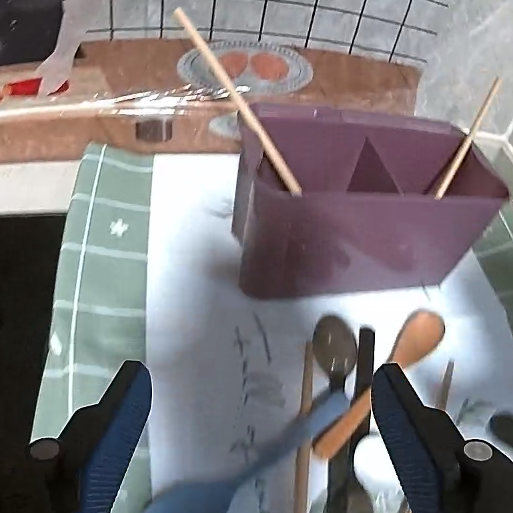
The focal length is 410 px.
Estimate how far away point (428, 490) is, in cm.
6.9
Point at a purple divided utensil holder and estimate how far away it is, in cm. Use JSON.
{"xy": [366, 226], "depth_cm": 24.1}
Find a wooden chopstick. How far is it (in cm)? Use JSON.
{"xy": [251, 121], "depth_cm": 24.6}
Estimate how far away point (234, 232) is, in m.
0.318
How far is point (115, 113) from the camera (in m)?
0.327
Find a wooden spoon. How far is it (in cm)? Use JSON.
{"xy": [422, 331], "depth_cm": 28.6}
